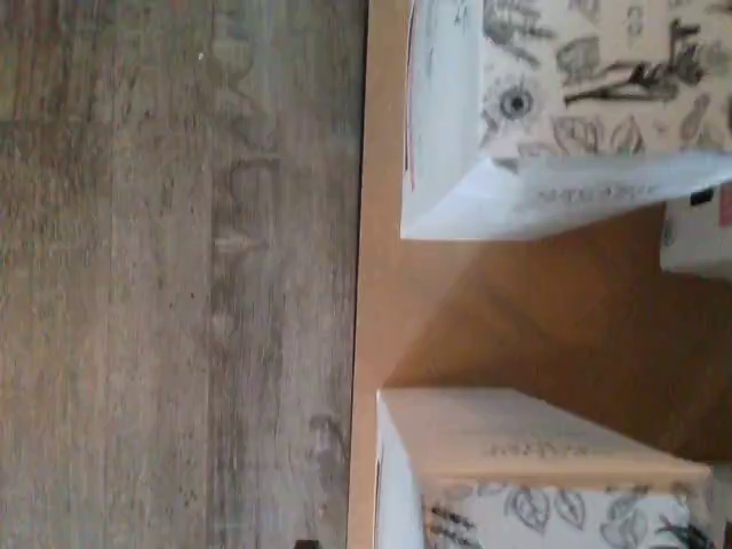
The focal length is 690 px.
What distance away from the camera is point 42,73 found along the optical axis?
15.17 inches

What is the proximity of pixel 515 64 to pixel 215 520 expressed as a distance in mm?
323

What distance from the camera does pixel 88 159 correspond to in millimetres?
386

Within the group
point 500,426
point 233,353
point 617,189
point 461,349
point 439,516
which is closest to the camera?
point 439,516

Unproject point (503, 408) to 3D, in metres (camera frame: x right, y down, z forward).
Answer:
(0.045, 0.043, 0.245)

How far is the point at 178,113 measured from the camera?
39.1 cm

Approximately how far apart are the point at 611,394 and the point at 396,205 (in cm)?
13.6

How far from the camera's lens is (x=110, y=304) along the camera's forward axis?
1.266ft

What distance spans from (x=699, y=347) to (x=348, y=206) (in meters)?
0.20

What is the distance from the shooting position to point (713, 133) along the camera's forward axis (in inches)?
5.67

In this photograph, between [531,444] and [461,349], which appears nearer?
[531,444]

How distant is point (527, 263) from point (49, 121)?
27.2 cm

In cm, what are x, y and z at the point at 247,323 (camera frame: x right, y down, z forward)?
(-7.3, 2.0, 39.3)

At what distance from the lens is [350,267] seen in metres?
0.40

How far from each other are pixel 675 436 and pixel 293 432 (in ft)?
0.66

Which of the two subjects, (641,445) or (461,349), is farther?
(461,349)

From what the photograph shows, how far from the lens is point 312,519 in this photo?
39.4cm

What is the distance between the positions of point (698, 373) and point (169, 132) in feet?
1.00

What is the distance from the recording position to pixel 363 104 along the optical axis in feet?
1.32

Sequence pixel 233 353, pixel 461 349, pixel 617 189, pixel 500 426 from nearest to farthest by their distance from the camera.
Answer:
1. pixel 617 189
2. pixel 500 426
3. pixel 461 349
4. pixel 233 353

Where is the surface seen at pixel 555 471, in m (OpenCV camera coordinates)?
(0.038, 0.039, 0.146)

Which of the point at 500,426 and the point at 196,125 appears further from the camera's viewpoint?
the point at 196,125

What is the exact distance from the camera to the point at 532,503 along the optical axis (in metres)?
0.14
